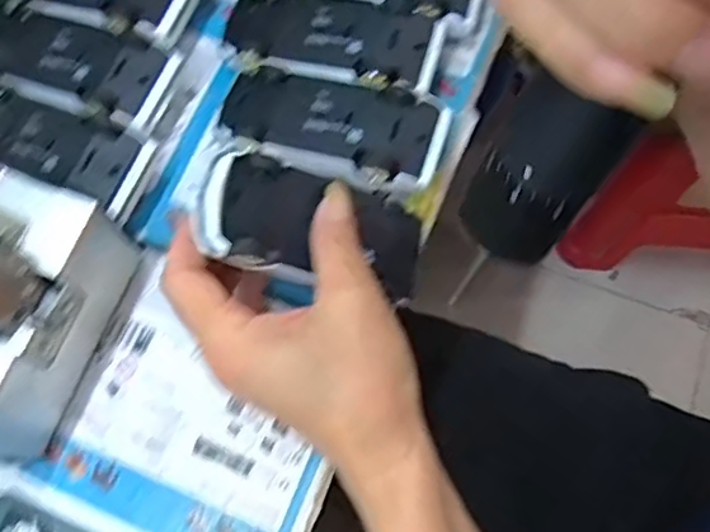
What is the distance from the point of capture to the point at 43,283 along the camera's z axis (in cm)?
31.7

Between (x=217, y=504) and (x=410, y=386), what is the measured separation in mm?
131

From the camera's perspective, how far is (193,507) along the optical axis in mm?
361

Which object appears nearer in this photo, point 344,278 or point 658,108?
point 658,108

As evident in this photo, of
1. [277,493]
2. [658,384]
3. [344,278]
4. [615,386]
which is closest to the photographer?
[344,278]

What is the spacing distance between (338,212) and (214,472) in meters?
0.150

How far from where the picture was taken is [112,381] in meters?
0.379

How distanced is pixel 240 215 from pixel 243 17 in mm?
170

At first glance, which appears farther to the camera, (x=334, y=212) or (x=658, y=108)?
(x=334, y=212)

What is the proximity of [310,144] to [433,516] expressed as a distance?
0.656 feet

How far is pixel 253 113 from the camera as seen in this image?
15.72 inches

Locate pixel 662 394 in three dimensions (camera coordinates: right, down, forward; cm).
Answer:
(53.4, 22.3, 126.0)

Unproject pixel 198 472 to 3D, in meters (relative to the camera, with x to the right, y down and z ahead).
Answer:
(-0.081, 0.107, 0.366)

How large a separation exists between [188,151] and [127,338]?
0.115m

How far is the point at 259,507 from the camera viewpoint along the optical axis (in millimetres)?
361

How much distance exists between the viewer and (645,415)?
53.0 cm

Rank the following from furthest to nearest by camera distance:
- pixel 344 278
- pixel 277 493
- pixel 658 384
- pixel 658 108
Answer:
pixel 658 384
pixel 277 493
pixel 344 278
pixel 658 108

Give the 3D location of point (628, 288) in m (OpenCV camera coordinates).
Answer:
(0.451, 0.037, 1.192)

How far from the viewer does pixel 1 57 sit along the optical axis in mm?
406

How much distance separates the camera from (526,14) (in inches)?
6.66

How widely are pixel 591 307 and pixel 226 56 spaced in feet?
3.187

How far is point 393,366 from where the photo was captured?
0.981 feet

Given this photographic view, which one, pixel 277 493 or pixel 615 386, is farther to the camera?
pixel 615 386
